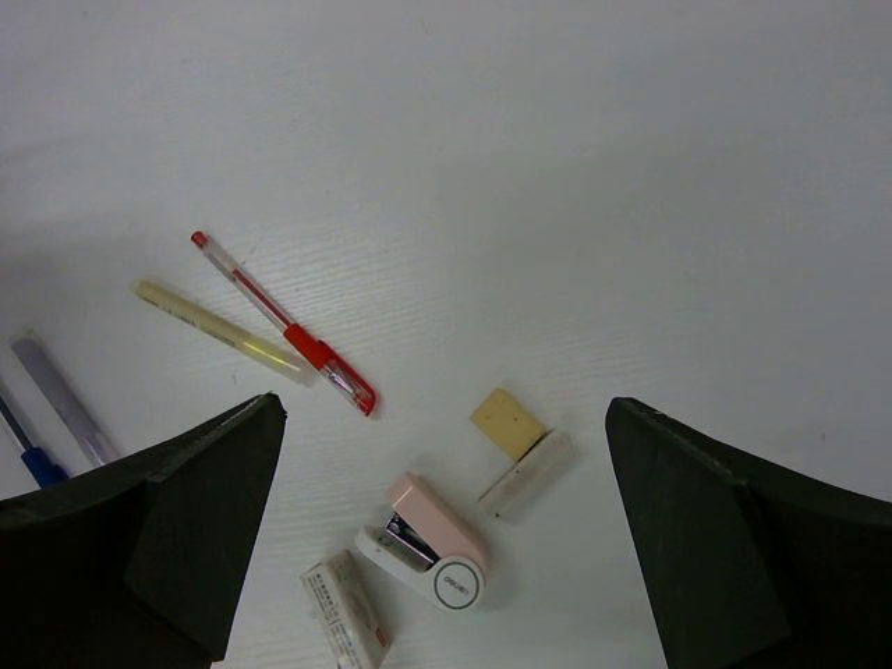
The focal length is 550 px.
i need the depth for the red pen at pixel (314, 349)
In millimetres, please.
I'd estimate 294 millimeters.

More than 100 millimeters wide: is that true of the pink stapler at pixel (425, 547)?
Nope

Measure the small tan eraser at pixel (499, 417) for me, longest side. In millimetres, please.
32 millimeters or so.

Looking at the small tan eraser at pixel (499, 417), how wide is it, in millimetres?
It measures about 22 millimeters.

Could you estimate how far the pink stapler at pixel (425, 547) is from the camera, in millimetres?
About 259 millimeters from the camera.

